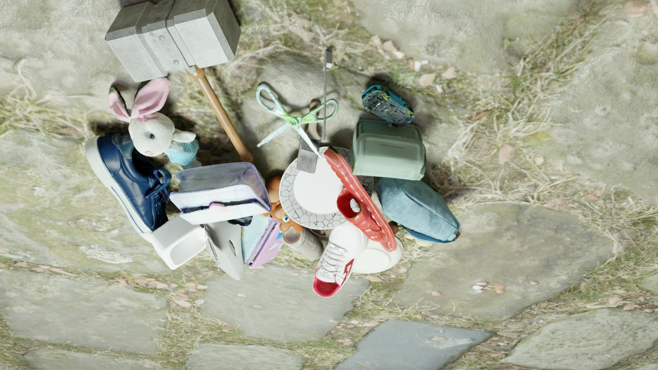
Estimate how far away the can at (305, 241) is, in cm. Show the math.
Edges: (283, 232), (321, 255)
Real size parallel to the image plane ≈ 10.0 cm
Size in pixels = √((321 - 283)² + (255 - 232)²) = 44 px
Focal length ≈ 470 px
Depth = focal length × real size / size in pixels = 470 × 10.0 / 44 = 106.8 cm
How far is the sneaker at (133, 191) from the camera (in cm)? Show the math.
Edges: (97, 135), (162, 225)
Real size parallel to the image plane ≈ 22.2 cm
Size in pixels = √((162 - 97)² + (225 - 135)²) = 111 px
Depth = focal length × real size / size in pixels = 470 × 22.2 / 111 = 94.0 cm
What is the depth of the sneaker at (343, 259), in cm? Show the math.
Edges: (356, 226), (317, 294)
Real size parallel to the image plane ≈ 17.7 cm
Size in pixels = √((356 - 317)² + (294 - 226)²) = 78 px
Depth = focal length × real size / size in pixels = 470 × 17.7 / 78 = 106.7 cm
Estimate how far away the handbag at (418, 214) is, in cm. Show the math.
Edges: (379, 178), (456, 239)
Real size parallel to the image plane ≈ 19.4 cm
Size in pixels = √((456 - 379)² + (239 - 178)²) = 98 px
Depth = focal length × real size / size in pixels = 470 × 19.4 / 98 = 93.0 cm
